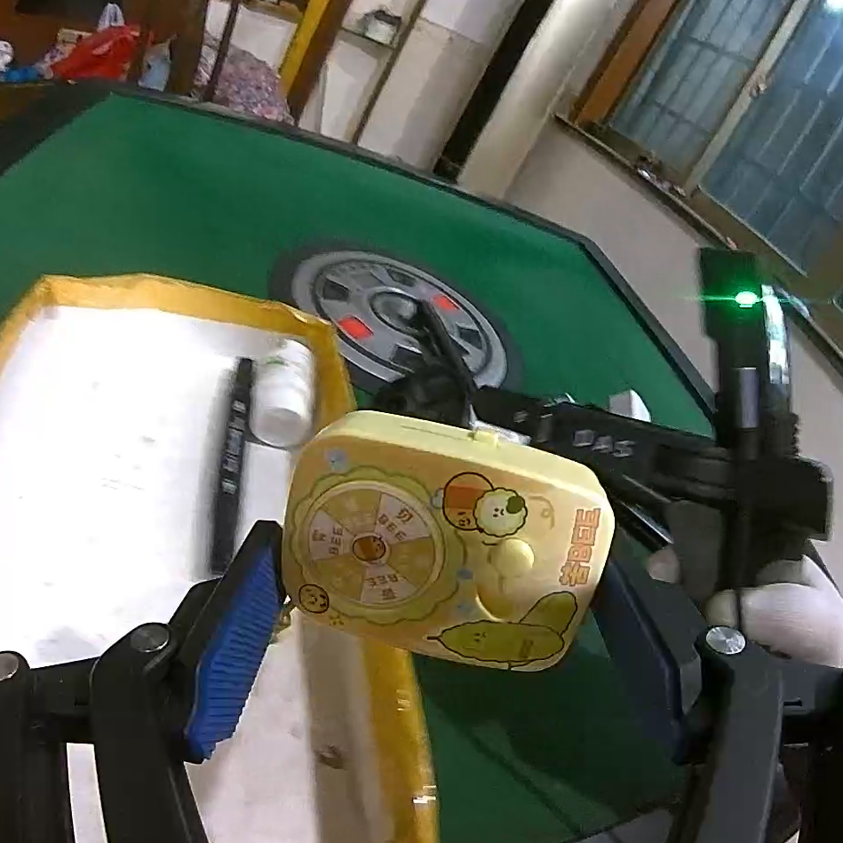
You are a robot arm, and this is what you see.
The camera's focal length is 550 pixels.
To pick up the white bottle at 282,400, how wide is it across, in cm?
Roughly 3.3 cm
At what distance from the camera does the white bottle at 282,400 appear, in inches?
Roughly 11.0 in
